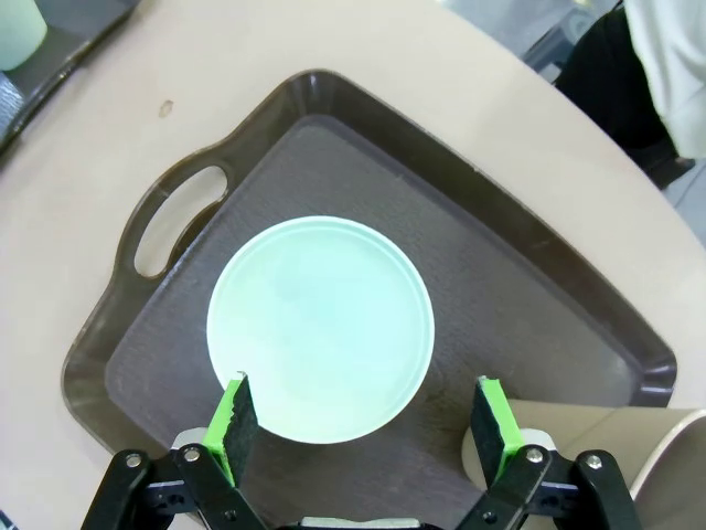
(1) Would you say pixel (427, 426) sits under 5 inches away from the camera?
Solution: No.
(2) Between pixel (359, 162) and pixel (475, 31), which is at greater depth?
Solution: Pixel (475, 31).
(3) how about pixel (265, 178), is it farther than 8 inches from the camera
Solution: Yes.
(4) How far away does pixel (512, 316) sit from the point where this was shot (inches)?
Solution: 10.3 inches.
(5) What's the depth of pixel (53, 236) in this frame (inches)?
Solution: 9.1 inches.
